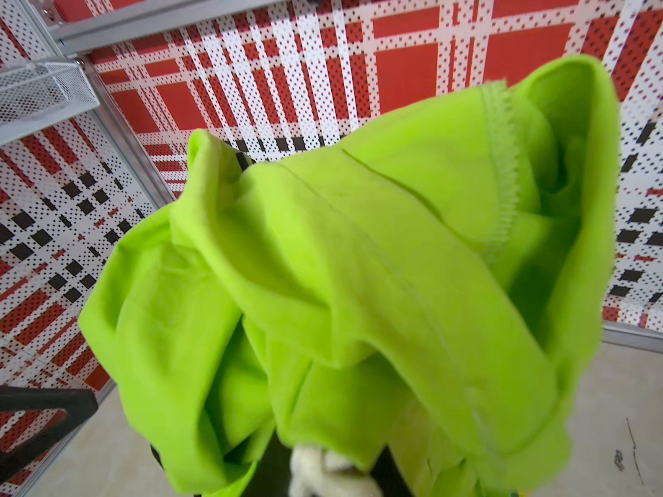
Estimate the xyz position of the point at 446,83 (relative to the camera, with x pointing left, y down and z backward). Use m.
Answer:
(-0.130, -0.176, -0.318)

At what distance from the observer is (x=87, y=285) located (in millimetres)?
533

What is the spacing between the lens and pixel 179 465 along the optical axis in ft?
0.331

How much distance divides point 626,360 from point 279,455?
0.538 meters

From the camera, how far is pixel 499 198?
0.246ft

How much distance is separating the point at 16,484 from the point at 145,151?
54.6cm

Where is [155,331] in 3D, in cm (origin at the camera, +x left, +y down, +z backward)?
(6.0, 2.7, -9.7)

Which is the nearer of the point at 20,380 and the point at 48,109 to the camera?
the point at 48,109

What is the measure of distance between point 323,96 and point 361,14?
0.319 feet

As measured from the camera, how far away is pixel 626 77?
264 mm

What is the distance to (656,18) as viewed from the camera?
0.232 meters

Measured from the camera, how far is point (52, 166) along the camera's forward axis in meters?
0.460

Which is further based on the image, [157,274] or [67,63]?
[67,63]

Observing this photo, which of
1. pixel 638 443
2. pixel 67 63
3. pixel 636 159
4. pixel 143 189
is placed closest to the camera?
pixel 636 159

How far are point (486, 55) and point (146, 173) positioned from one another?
0.622 meters

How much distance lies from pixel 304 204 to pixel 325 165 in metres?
0.012

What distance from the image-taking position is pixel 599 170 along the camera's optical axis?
73 mm

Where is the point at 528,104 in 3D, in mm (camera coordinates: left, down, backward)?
(-55, -38, -79)

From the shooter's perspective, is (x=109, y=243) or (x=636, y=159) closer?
(x=636, y=159)

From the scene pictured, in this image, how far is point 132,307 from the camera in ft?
0.319

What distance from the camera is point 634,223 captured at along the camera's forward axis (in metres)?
0.356

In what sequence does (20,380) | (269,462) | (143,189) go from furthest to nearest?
(143,189), (20,380), (269,462)

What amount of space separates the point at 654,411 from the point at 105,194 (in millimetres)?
897
